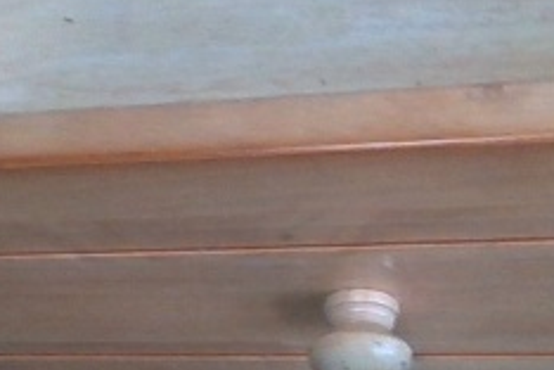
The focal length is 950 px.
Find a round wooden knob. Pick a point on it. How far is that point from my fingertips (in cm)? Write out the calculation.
Where the fingertips would meet: pixel (331, 347), depth ≈ 10.0 cm
Round wooden knob: pixel (358, 359), depth ≈ 21.7 cm
Forward = object depth - fingertip depth = 21.7 - 10.0 = 11.7 cm
Right of the fingertips ≈ 1.5 cm
Down from the fingertips ≈ 2.9 cm
Distance = √(forward² + right² + down²) = √(11.7² + 1.5² + 2.9²) = 12.1 cm
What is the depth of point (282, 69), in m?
0.329
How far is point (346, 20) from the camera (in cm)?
33.6
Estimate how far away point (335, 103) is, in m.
0.181
